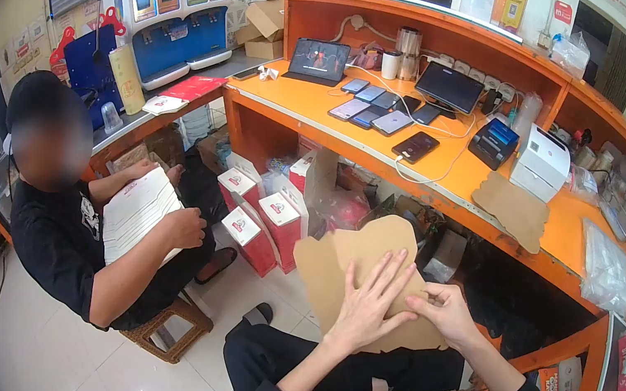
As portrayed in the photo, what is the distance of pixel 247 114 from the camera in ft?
4.131

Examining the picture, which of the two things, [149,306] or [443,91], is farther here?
[443,91]

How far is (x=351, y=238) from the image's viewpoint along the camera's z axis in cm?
38.5

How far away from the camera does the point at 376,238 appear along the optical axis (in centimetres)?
37.0

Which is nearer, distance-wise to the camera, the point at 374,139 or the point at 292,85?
the point at 374,139

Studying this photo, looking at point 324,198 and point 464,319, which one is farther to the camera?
point 324,198

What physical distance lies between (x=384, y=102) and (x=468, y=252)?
0.896 meters

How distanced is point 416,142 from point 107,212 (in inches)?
41.96

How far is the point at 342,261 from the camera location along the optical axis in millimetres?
382

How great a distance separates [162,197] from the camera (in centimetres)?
63.6

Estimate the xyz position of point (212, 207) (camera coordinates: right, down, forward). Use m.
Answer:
(-0.616, 0.074, 1.470)

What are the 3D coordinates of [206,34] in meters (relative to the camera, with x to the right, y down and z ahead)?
(-0.627, -0.920, 1.160)

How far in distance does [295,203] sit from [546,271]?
100.9cm

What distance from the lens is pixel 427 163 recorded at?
65.9 centimetres

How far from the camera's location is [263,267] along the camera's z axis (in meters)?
1.271

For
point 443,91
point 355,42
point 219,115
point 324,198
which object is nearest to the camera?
point 443,91

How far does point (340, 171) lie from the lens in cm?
160.5

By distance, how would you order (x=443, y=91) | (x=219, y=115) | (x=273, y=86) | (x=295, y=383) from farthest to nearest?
(x=219, y=115) > (x=273, y=86) > (x=443, y=91) > (x=295, y=383)

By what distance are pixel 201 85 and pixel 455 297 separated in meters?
1.212

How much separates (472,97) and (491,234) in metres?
0.572

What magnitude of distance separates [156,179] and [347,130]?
64.7cm

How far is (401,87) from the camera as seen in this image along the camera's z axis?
1072mm

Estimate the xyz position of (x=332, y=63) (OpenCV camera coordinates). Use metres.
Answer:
(0.078, -0.593, 1.036)
